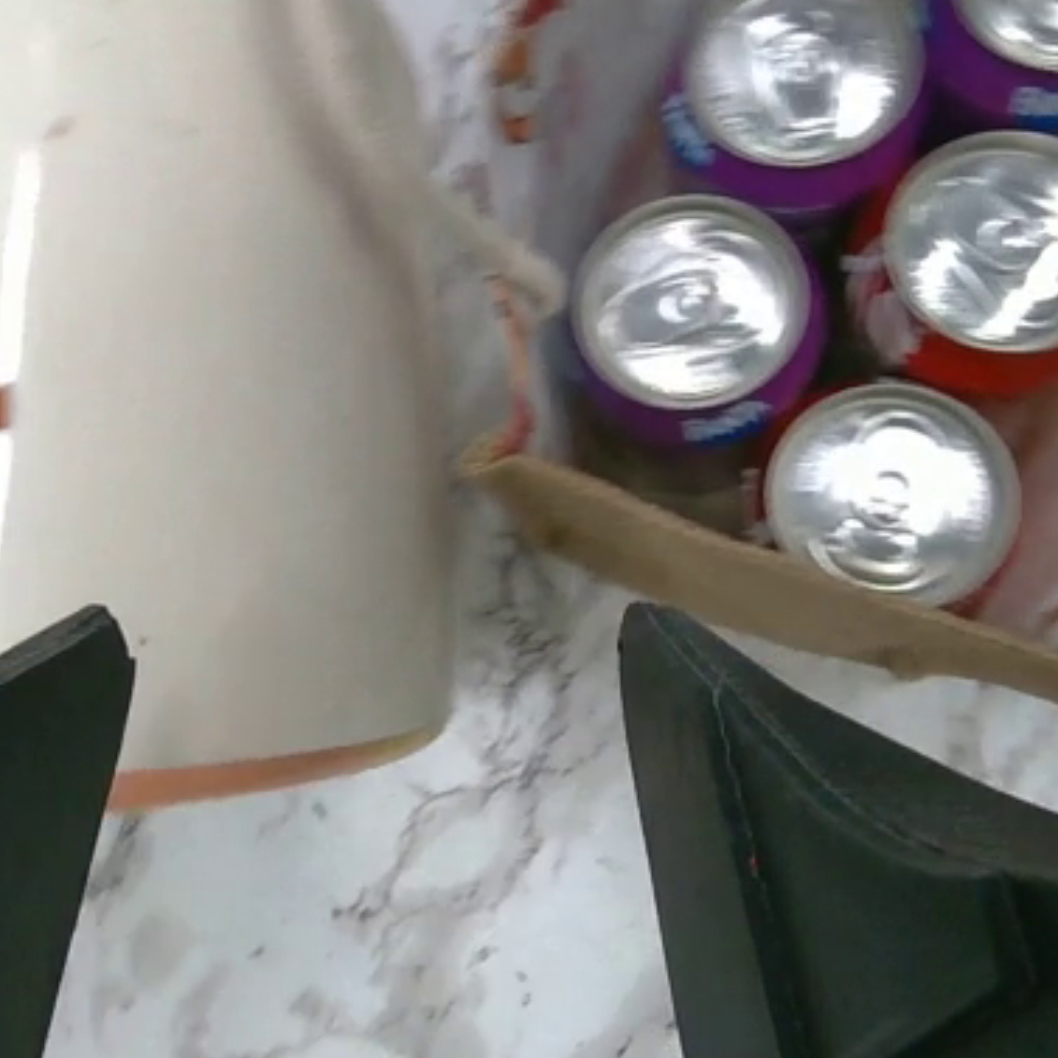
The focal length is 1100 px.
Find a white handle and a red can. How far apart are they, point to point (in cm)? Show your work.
White handle: at (411, 203), depth ≈ 21.0 cm
Red can: at (992, 268), depth ≈ 25.5 cm
Offset across the image ≈ 13.5 cm
Depth offset = 25.5 − 21.0 = 4.5 cm
Distance = √(offset across the image² + depth offset²) = √(13.5² + 4.5²) = 14.2 cm
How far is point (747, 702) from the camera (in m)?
0.104
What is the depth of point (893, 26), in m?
0.265
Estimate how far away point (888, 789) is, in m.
0.083
